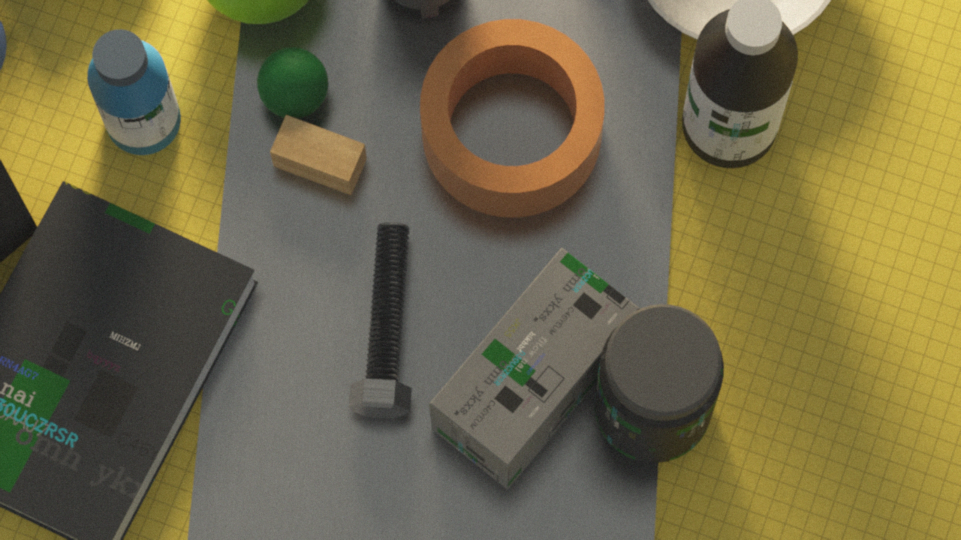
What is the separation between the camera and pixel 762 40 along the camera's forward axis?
149.4 centimetres

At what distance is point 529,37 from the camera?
162.2 cm

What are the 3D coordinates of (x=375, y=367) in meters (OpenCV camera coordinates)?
(-0.061, 0.057, 1.592)

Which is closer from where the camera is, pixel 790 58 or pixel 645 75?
pixel 790 58

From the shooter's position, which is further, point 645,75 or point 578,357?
point 645,75

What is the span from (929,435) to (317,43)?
1.437 ft

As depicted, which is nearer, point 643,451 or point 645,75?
point 643,451

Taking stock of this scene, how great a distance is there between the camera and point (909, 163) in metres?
1.650

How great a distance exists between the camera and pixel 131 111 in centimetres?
158.1

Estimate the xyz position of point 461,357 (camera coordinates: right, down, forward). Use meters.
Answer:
(-0.011, 0.052, 1.616)

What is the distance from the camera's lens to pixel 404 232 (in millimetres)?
1619

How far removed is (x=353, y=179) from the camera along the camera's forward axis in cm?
163.4

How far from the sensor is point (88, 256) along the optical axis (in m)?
1.608

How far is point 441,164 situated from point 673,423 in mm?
219

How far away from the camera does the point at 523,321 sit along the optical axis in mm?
1555

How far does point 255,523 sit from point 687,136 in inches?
13.65

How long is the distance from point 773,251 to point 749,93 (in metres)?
0.137

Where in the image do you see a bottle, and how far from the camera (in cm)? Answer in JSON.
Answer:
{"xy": [739, 84], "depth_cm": 152.9}
